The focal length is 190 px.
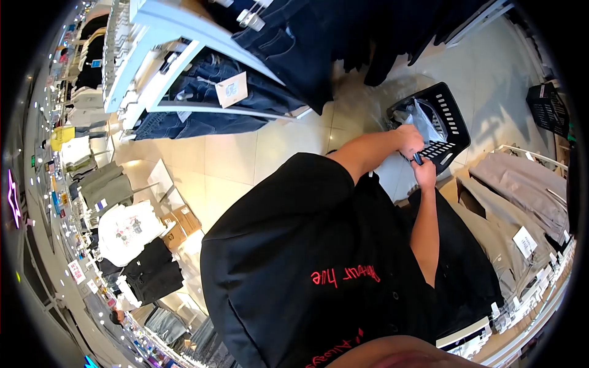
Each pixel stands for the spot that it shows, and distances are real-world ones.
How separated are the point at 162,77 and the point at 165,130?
0.26m

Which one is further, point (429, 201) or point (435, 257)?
point (429, 201)

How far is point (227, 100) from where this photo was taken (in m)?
0.51

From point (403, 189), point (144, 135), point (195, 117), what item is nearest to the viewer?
point (144, 135)

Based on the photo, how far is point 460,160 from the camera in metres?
1.06

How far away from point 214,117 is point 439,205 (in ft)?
3.92

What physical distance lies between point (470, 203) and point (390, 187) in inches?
25.89

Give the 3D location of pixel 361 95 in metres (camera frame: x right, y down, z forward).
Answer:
(0.487, -0.700, 1.166)

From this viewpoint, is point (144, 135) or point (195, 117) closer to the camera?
point (144, 135)

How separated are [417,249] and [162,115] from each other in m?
0.76

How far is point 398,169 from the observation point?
4.361 ft

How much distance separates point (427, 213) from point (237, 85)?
25.62 inches

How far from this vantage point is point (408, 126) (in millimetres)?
486

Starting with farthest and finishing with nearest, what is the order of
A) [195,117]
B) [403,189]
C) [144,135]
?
[403,189]
[195,117]
[144,135]

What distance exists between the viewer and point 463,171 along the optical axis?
1018 millimetres

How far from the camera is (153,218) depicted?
58.67 inches

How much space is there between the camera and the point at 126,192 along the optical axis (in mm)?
1307

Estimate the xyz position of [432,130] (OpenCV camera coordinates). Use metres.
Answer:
(0.753, -0.339, 0.783)

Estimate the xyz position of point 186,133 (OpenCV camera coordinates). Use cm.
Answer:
(-37.3, -20.3, 55.3)

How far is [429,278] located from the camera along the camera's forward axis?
29.2 cm

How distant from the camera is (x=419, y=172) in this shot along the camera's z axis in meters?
0.49

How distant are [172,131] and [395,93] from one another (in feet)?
4.76
